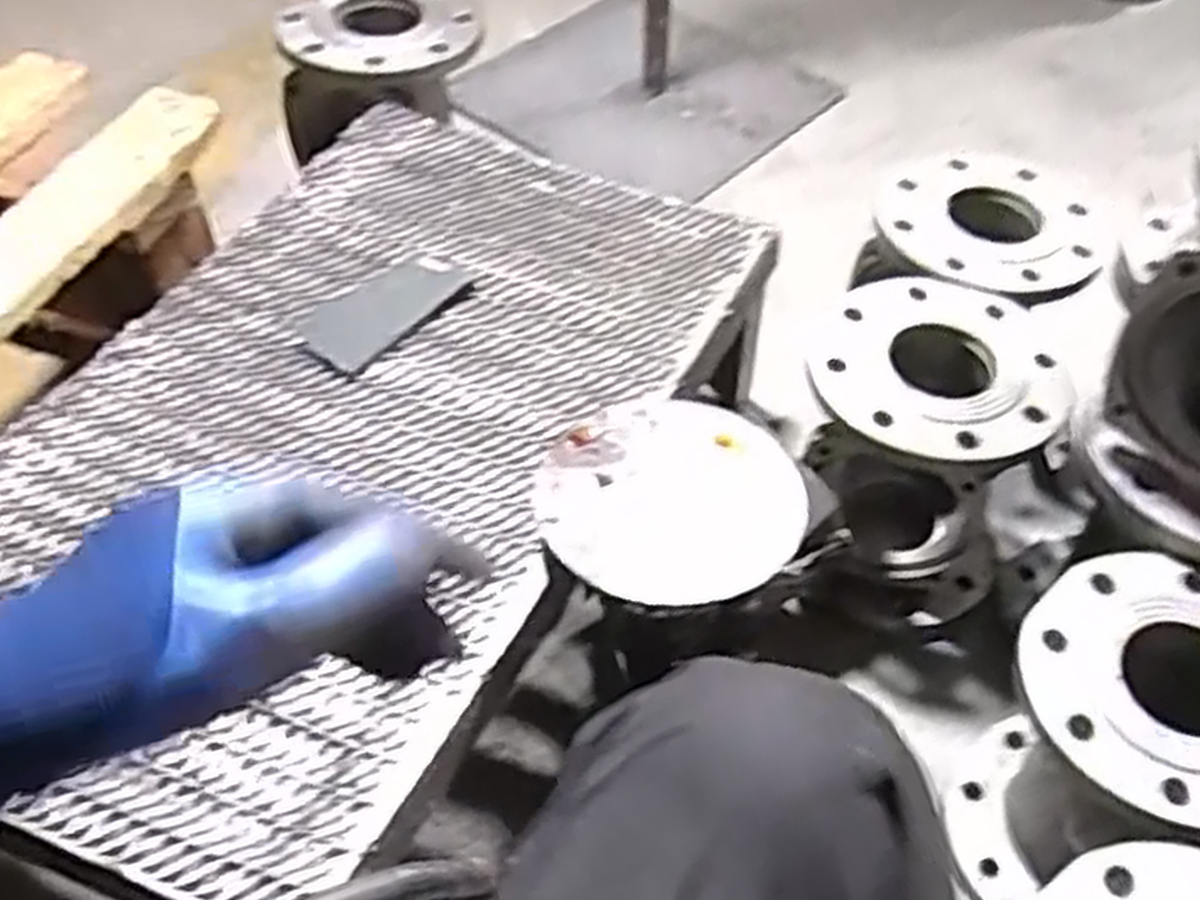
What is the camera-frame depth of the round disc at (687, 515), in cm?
71.3
